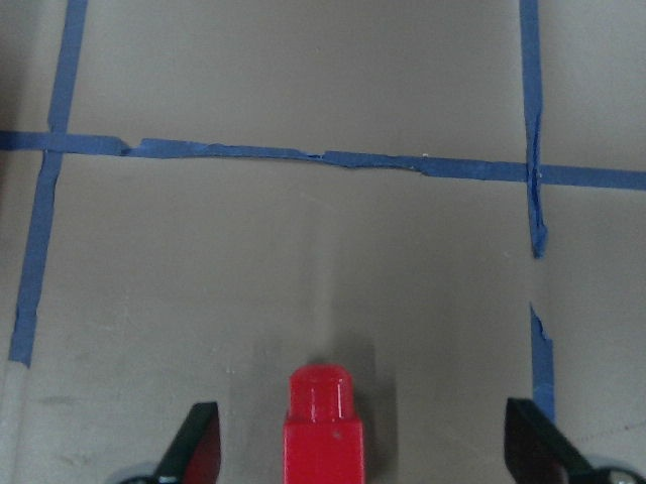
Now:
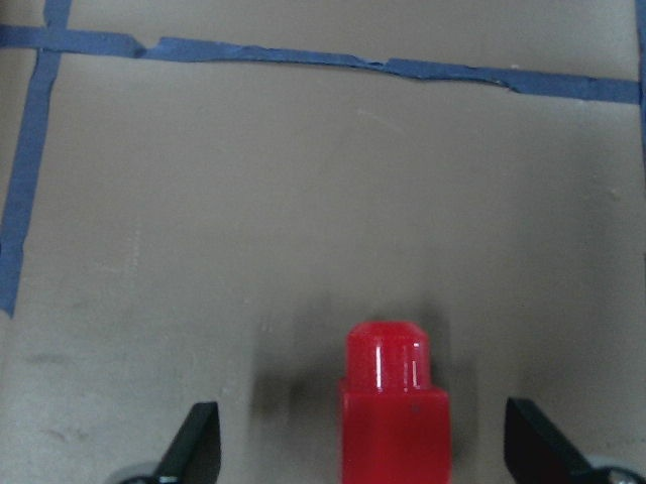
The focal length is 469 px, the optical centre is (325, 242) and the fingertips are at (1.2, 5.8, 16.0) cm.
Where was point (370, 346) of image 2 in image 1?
[307, 386]
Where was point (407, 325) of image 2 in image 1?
[335, 369]
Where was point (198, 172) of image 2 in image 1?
[174, 248]
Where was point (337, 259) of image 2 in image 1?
[285, 314]
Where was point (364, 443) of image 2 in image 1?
[301, 461]
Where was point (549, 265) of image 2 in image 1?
[454, 313]
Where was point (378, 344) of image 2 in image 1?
[312, 385]
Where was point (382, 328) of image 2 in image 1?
[315, 372]
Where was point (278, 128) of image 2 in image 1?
[237, 210]
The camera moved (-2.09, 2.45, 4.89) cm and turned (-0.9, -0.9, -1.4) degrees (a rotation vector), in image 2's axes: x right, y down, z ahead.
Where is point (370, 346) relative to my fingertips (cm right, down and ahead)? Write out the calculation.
Match in image 1: (307, 386)
Lens distortion: small
Corrected for the turn = (307, 386) rotated by (0.9, 0.9, 1.4) degrees = (311, 378)
Parallax in x = 311 - 370 = -59 px
Pixels from centre = 311 - 325 = -14 px
Depth = (focal length * move right - pixels from centre * move ahead) / parallax = (469 * (-2.09) - (-14) * 4.89) / (-59) = (-980.21 - (-68.46)) / (-59) = -911.75 / (-59) = 15.5 cm
Right of the camera = (x - centre x) * depth / focal length = (370 - 325) * 15.5 / 469 = 1.5 cm
Down from the camera = (y - centre y) * depth / focal length = (346 - 242) * 15.5 / 469 = 3.4 cm
From the fingertips = (right, down, depth) - fingertips = (1.5, 3.4, 15.5) - (1.2, 5.8, 16.0) = (0.3, -2.4, -0.5) cm
If I closed now, would that point be between the fingertips? no
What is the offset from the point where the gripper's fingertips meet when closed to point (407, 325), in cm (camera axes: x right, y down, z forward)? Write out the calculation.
Match in image 1: (335, 369)
Lens distortion: small
Corrected for the turn = (335, 369) rotated by (0.9, 0.9, 1.4) degrees = (339, 361)
Parallax in x = 339 - 407 = -68 px
Pixels from centre = 339 - 325 = 14 px
Depth = (focal length * move right - pixels from centre * move ahead) / parallax = (469 * (-2.09) - 14 * 4.89) / (-68) = (-980.21 - 68.46) / (-68) = -1048.67 / (-68) = 15.4 cm
Right of the camera = (x - centre x) * depth / focal length = (407 - 325) * 15.4 / 469 = 2.7 cm
Down from the camera = (y - centre y) * depth / focal length = (325 - 242) * 15.4 / 469 = 2.7 cm
From the fingertips = (right, down, depth) - fingertips = (2.7, 2.7, 15.4) - (1.2, 5.8, 16.0) = (1.5, -3.1, -0.6) cm
If I closed now, would that point be between the fingertips? no
